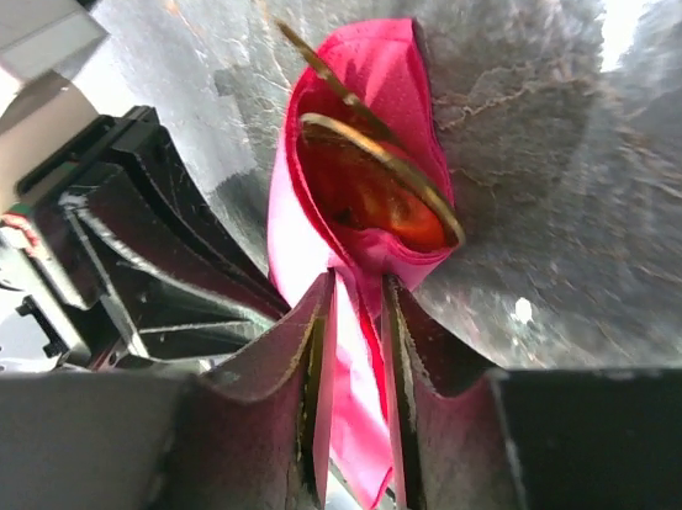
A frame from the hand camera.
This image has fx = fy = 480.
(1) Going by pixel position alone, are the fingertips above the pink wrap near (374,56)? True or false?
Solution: false
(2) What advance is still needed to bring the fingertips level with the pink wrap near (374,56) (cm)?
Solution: roughly 1 cm
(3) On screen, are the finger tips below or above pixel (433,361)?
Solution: above
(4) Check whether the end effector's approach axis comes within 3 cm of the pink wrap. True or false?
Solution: false
